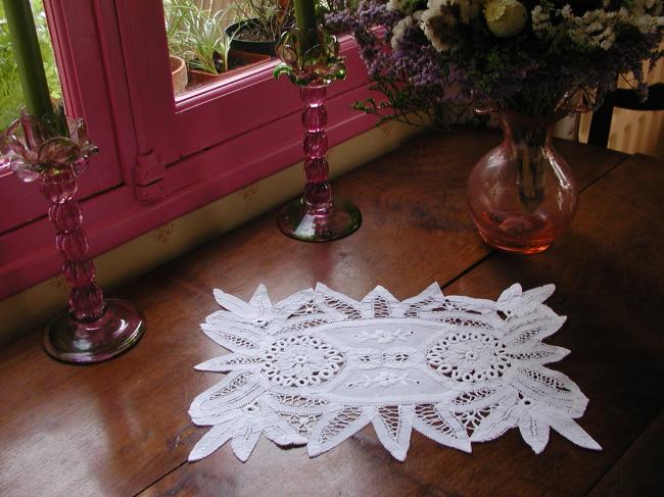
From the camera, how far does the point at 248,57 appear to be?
1.34 m

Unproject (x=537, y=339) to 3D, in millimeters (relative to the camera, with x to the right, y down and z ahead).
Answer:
(272, 120, 1046)

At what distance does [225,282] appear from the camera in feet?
3.89

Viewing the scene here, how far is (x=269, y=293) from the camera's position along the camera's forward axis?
1.15m

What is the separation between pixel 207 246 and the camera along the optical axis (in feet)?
4.23

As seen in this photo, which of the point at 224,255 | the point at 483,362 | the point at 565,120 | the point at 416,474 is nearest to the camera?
the point at 416,474

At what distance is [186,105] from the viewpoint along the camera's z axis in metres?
1.21

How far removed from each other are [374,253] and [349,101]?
0.39 metres

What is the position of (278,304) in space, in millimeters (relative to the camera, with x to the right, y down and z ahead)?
(-76, 80, 1124)

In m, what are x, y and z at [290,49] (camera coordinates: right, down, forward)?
(-0.06, -0.30, 1.18)

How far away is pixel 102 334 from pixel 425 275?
0.48m

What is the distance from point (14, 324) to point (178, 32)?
50 cm

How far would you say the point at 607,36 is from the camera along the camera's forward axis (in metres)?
0.91

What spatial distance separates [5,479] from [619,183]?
1120 millimetres

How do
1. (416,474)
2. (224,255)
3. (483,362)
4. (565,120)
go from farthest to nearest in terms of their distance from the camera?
(565,120), (224,255), (483,362), (416,474)

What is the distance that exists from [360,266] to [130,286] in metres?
0.35

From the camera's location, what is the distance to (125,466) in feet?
2.86

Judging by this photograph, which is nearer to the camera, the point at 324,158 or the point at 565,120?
the point at 324,158

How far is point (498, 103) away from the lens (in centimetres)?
111

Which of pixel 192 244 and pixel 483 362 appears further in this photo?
pixel 192 244

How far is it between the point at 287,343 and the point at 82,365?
0.27m

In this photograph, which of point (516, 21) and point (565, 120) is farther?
point (565, 120)

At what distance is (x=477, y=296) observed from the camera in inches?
44.9
